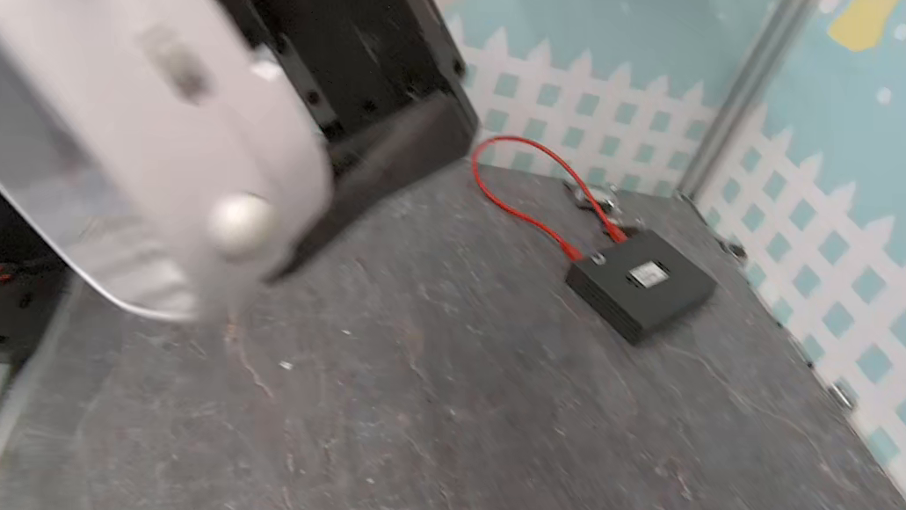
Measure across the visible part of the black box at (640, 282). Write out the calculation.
Real span ~ 10.5 cm
Edge pixels: (606, 249), (678, 318)
Span in the image = sqrt((678 - 606)**2 + (318 - 249)**2) = 100 px
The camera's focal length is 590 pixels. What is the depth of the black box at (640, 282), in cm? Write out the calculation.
Distance = focal length * real span / span in the image = 590 * 10.5 / 100 = 62.0 cm
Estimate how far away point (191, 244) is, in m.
0.11
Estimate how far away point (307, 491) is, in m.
0.38
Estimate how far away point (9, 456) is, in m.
0.35
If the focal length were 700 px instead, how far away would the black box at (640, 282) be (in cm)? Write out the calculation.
Distance = focal length * real span / span in the image = 700 * 10.5 / 100 = 73.5 cm
